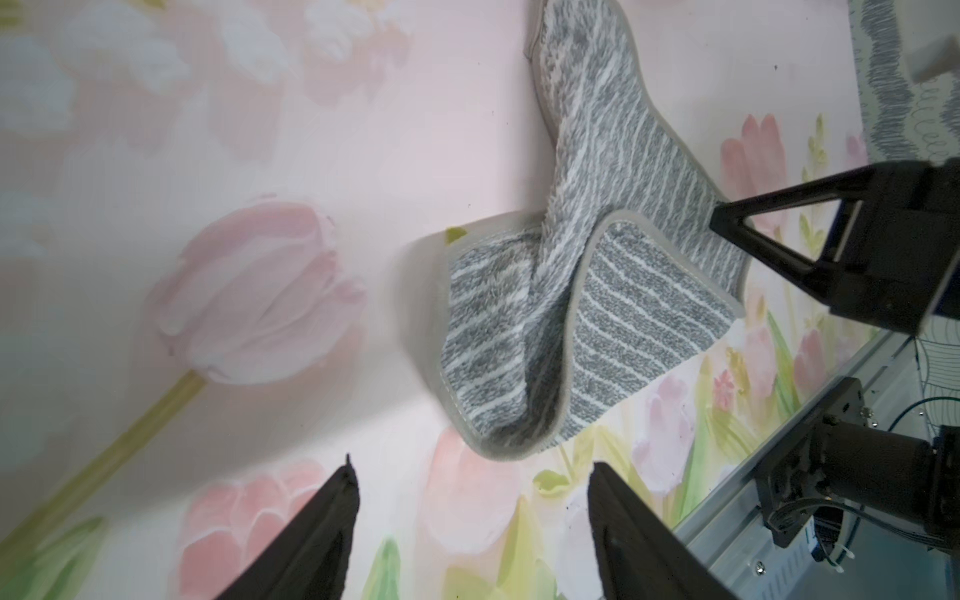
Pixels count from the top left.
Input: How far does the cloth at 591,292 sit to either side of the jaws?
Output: right 0.070m
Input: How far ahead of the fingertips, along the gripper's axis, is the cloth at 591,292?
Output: 0.117m
